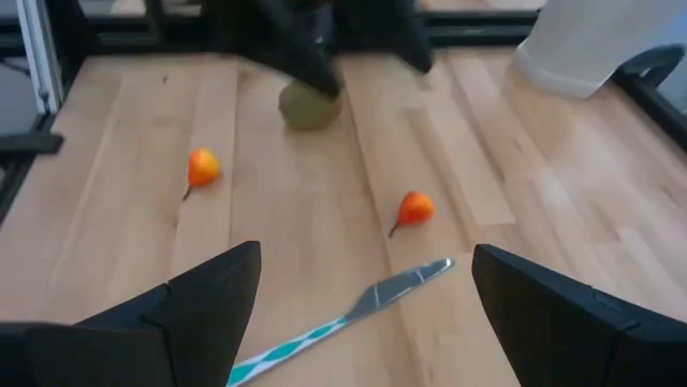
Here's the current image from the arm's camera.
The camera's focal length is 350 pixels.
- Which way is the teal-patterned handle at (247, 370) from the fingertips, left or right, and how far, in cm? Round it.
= left: 8
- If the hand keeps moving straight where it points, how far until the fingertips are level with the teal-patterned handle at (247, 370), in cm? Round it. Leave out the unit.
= 9
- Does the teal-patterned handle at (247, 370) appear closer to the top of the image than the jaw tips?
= no
